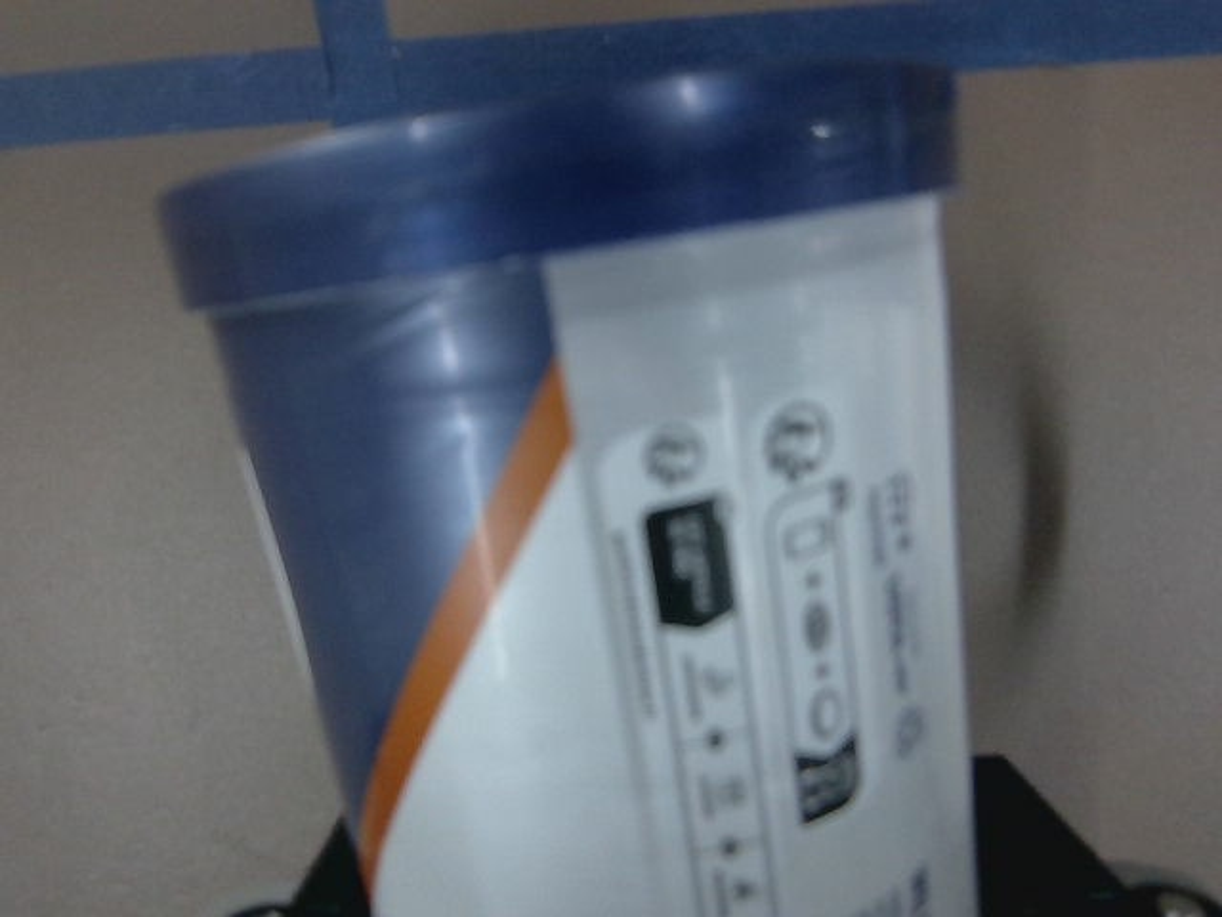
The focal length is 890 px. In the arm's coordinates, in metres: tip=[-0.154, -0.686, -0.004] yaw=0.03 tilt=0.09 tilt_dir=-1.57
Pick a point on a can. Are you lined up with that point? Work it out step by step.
Can: at (648, 574)
Spot straight below the gripper: (680, 780)
Error right in the picture ≈ -0.007 m
Error up in the picture ≈ 0.066 m
Picture right, in the arm's axes = (cos(yaw), sin(yaw)) = (cos(0.03), sin(0.03)) = (1.000, 0.030)
Picture up, in the arm's axes = (-sin(yaw), cos(yaw)) = (-0.030, 1.000)
Move = error right × picture right + error up × picture up = -0.007 × (1.000, 0.030) + 0.066 × (-0.030, 1.000) = (-0.009, 0.066) m
Goal = tip + move = (-0.154, -0.686) + (-0.009, 0.066) = (-0.163, -0.620) m
Distance to move = √((-0.009)² + 0.066²) = 0.067 m
Lined up (within 0.02 m)? 0.067 ≥ 0.02, so no
